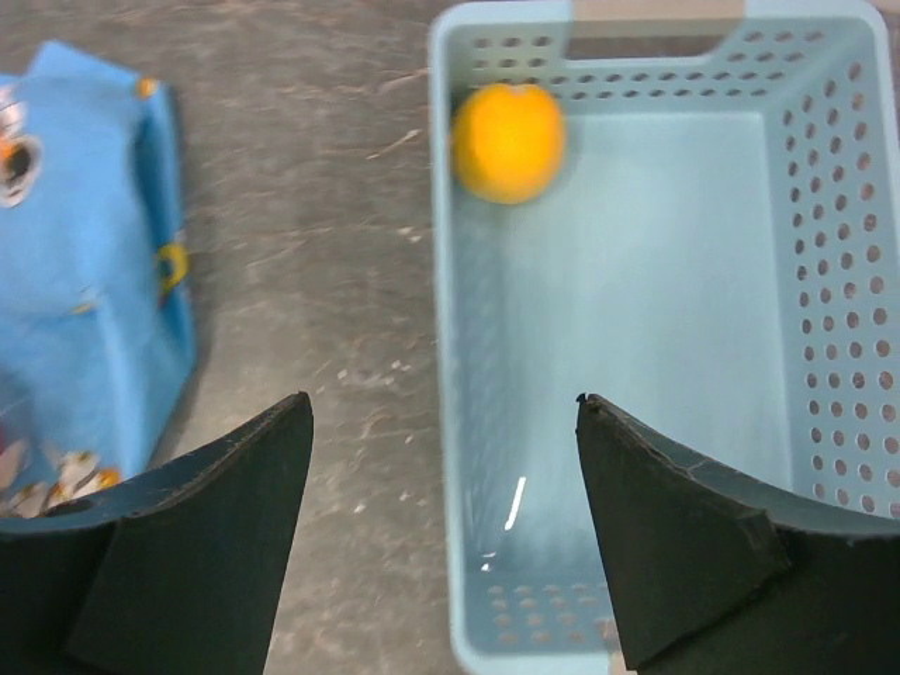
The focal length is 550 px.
Measured from the camera, the basket located at (705, 263) is 32.3 cm away.
The lateral correction needed for the basket located at (705, 263) is to the right.
Ignoring sideways offset, the yellow fruit located at (508, 127) is ahead of the fingertips along the gripper's axis by 17.0 cm.
